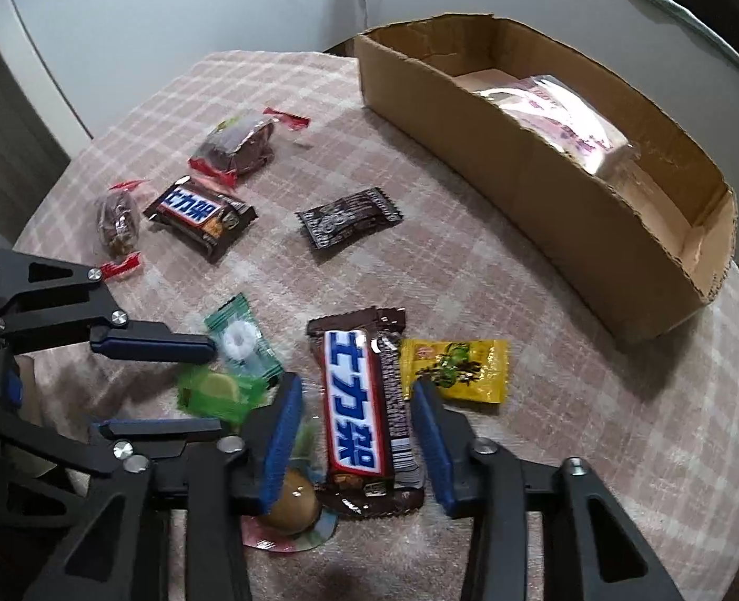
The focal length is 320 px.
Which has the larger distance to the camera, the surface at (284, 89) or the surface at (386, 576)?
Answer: The surface at (284, 89)
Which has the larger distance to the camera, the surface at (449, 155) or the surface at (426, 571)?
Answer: The surface at (449, 155)
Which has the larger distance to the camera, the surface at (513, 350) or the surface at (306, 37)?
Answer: The surface at (306, 37)
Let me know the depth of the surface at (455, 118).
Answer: 0.148 m
